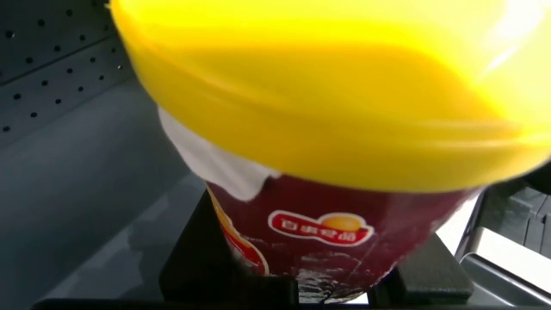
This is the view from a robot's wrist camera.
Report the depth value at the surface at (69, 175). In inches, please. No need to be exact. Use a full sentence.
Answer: Seen from the camera, the surface at (69, 175) lies at a depth of 10 in.
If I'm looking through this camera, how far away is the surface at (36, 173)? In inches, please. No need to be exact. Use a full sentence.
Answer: Seen from the camera, the surface at (36, 173) lies at a depth of 10 in.
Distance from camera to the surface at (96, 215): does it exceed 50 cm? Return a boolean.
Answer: false
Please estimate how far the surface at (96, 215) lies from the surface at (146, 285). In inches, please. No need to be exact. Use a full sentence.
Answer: Going straight from the surface at (96, 215) to the surface at (146, 285) covers 3 in.
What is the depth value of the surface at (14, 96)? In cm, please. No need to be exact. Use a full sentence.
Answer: The distance from the camera to the surface at (14, 96) is 26 cm.
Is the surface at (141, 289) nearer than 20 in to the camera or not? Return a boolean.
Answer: true
